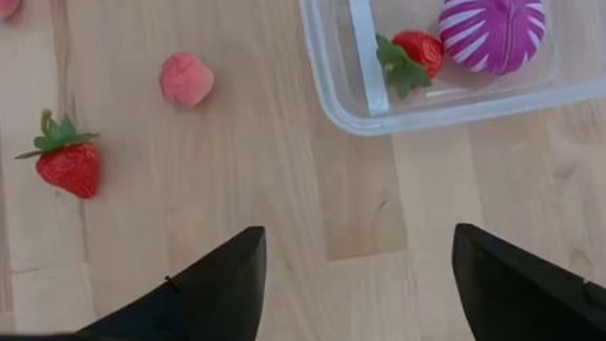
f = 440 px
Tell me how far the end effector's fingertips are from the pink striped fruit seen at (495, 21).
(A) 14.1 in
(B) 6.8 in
(B)
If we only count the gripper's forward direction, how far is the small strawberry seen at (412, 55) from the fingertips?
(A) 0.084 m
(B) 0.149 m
(B)
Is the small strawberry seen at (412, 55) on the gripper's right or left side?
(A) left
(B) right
(B)
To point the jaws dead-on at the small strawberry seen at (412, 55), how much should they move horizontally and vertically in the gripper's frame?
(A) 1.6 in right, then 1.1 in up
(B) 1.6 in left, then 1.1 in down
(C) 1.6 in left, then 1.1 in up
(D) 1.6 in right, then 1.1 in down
(A)
